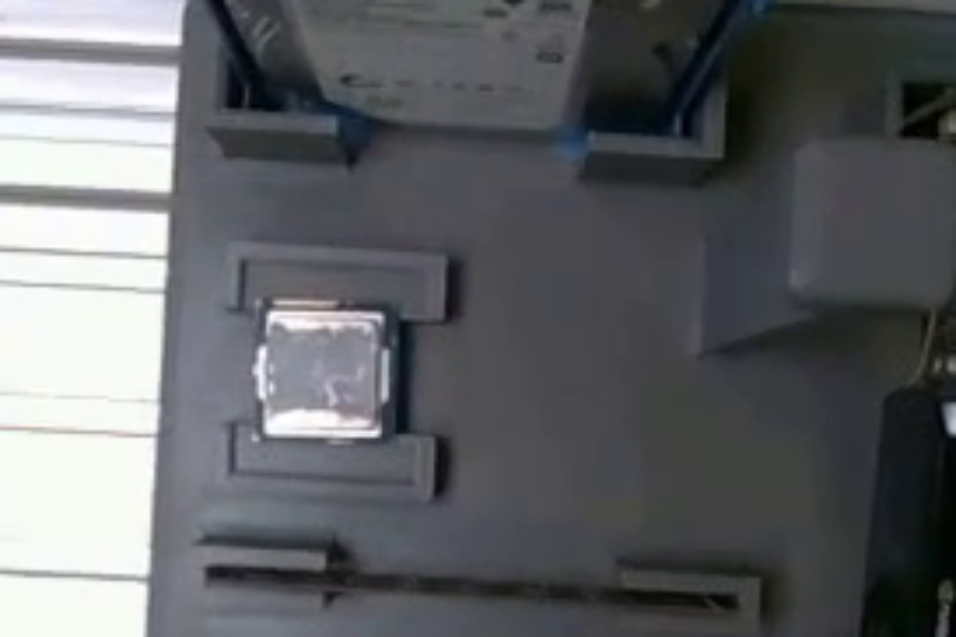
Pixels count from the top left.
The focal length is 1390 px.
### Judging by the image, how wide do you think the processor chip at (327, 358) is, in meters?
0.035 m

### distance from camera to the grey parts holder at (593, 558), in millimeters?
369 mm

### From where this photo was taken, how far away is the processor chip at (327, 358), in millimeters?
356 mm

